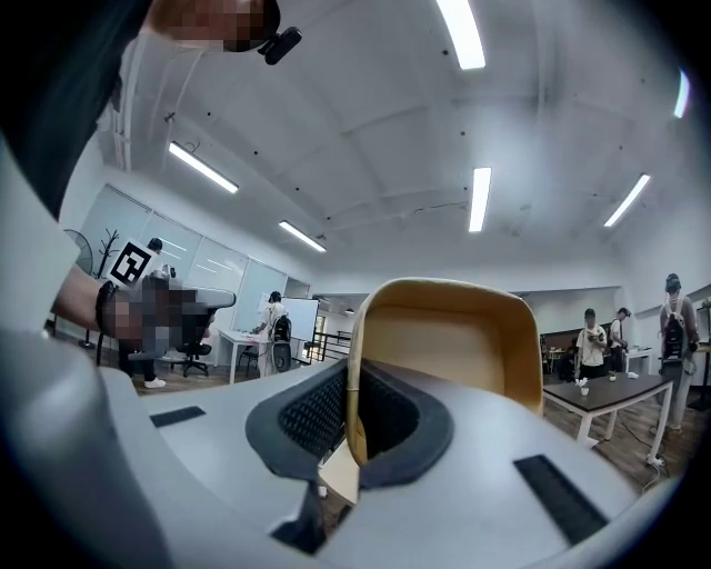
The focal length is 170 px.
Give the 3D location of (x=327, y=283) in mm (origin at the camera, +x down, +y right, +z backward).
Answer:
(56, -916, -5015)

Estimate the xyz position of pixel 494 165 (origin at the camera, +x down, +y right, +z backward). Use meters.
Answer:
(-1.826, 2.140, -1.861)

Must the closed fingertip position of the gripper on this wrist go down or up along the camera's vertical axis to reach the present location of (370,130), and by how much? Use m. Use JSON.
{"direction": "up", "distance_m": 2.255}

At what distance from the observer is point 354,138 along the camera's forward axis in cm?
210.7

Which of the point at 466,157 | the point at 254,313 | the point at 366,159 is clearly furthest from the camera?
the point at 254,313

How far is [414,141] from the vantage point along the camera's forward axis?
198.4cm

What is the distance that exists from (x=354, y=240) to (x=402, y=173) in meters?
2.518

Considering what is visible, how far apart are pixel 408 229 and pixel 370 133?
8.048 ft

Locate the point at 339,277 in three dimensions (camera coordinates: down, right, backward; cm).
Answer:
(-14.1, -53.0, -488.4)

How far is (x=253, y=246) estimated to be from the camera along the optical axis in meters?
3.703

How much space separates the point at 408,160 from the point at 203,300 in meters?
3.111

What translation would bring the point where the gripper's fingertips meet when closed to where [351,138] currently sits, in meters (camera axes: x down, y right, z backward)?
(-2.255, -0.083, -2.007)

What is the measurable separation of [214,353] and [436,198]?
5.431 metres

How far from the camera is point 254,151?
7.648 ft

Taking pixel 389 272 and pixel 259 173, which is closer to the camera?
pixel 259 173

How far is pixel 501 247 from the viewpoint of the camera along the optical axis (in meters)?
3.071

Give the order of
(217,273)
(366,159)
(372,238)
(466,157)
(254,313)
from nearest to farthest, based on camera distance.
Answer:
(466,157), (366,159), (217,273), (254,313), (372,238)

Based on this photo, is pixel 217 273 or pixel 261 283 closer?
pixel 217 273

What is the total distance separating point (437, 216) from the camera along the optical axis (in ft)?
11.048

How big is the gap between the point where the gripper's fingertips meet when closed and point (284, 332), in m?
2.688

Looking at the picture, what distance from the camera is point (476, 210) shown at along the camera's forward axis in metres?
1.886

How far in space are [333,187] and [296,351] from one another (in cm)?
460.0

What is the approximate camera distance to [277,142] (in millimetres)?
2206

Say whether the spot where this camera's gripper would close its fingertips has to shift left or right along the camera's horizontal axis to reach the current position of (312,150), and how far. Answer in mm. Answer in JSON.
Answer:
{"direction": "left", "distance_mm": 748}

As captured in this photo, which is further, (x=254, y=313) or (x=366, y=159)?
(x=254, y=313)

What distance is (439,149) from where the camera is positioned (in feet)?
6.527

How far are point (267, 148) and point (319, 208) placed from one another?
5.673 ft
